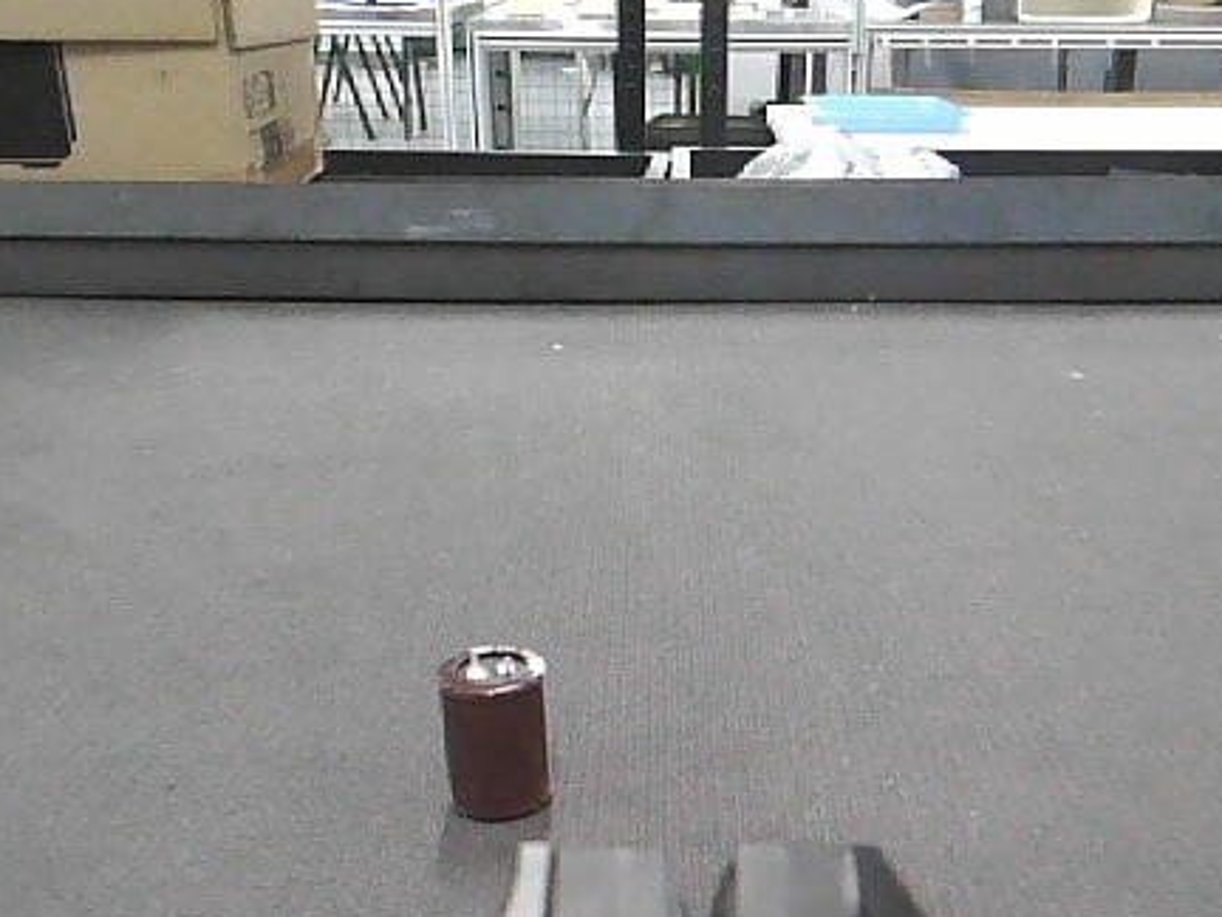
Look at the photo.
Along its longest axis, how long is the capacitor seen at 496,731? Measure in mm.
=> It's about 50 mm long.
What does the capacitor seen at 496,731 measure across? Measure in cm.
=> roughly 2.8 cm
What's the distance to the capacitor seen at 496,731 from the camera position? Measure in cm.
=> 38.6 cm from the camera.
